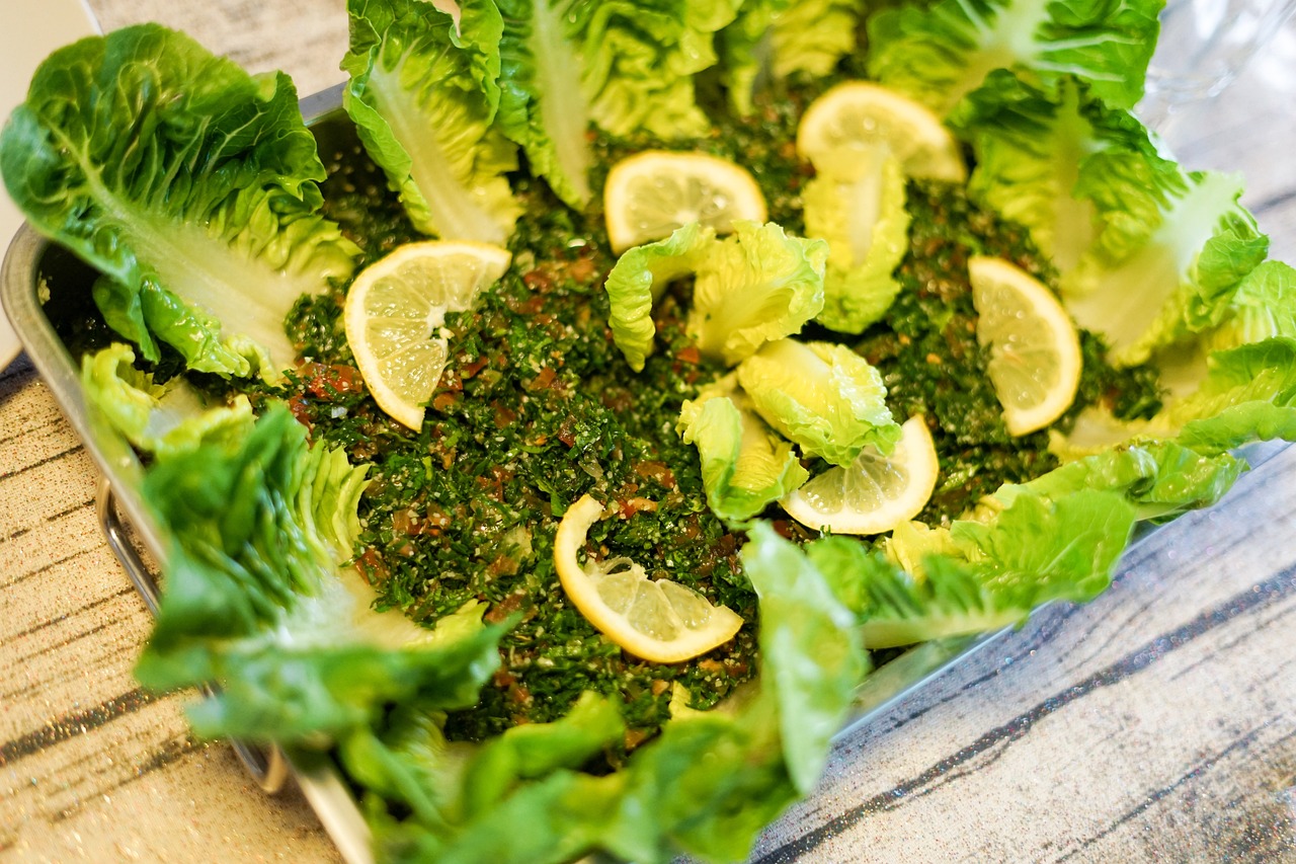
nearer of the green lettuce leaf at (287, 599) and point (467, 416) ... the green lettuce leaf at (287, 599)
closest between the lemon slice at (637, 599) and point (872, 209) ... the lemon slice at (637, 599)
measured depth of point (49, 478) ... 40 centimetres
